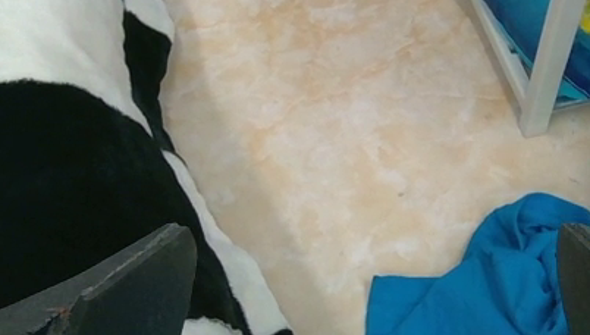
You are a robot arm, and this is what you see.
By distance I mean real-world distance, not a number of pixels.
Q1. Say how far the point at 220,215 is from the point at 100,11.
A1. 166 millimetres

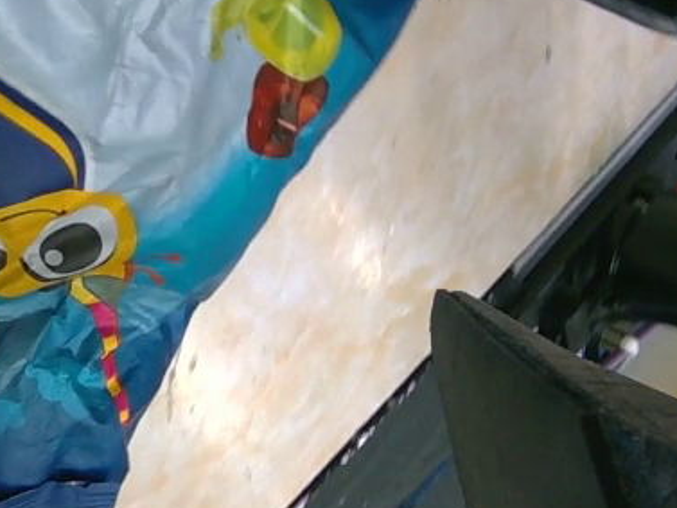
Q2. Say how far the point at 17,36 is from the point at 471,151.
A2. 217 millimetres

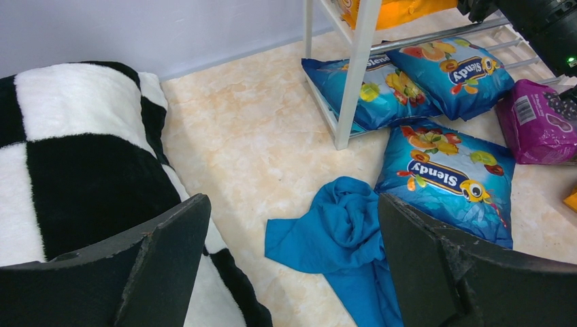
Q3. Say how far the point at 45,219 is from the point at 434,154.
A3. 458 millimetres

